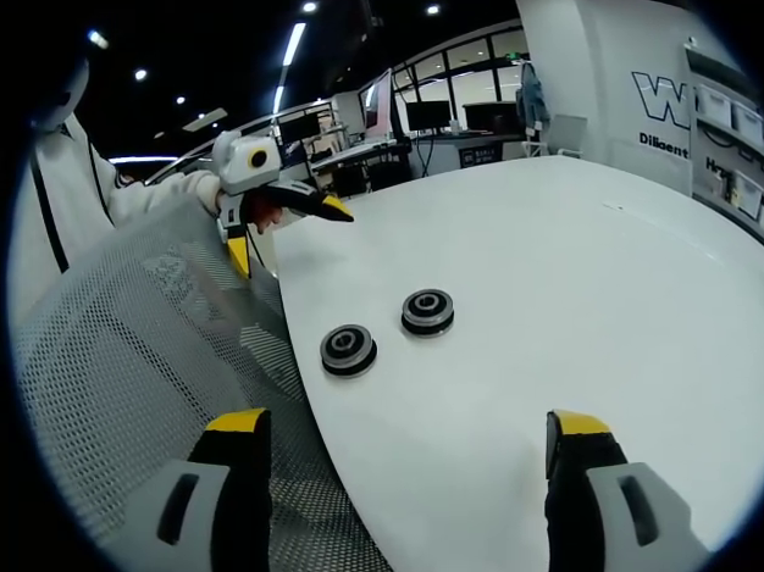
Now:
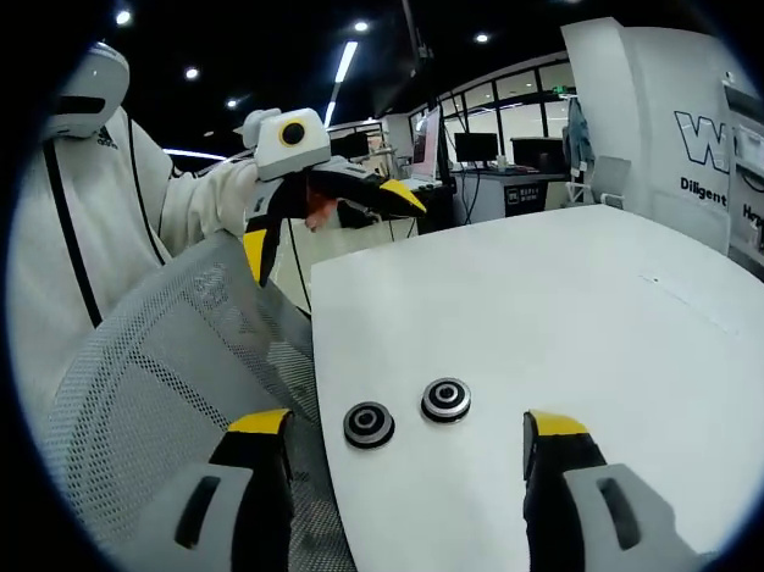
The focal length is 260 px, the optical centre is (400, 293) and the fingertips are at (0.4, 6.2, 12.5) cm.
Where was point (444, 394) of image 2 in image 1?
[424, 303]
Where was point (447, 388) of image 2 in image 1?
[427, 297]
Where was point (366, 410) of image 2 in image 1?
[344, 332]
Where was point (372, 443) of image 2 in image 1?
[353, 366]
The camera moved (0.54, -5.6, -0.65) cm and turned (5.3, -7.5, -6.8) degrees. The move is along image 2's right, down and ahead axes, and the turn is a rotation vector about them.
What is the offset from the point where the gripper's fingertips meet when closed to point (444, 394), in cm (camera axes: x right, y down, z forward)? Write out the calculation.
Same point in image 1: (424, 303)
Lens distortion: too large to triangulate
Estimated depth ~ 21.1 cm
Right of the camera ~ 3.8 cm
Down from the camera ~ 8.7 cm
Offset = (right, down, depth) - fingertips = (3.8, 8.7, 21.1) - (0.4, 6.2, 12.5) = (3.4, 2.5, 8.6) cm
Would closing now pinch that exact spot? no
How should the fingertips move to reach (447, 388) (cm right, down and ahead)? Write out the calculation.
Same point in image 1: (427, 297)
Lens distortion: too large to triangulate
Estimated depth ~ 21.6 cm
Right of the camera ~ 4.1 cm
Down from the camera ~ 8.4 cm
Offset = (right, down, depth) - fingertips = (4.1, 8.4, 21.6) - (0.4, 6.2, 12.5) = (3.7, 2.2, 9.1) cm
Would closing now pinch that exact spot? no
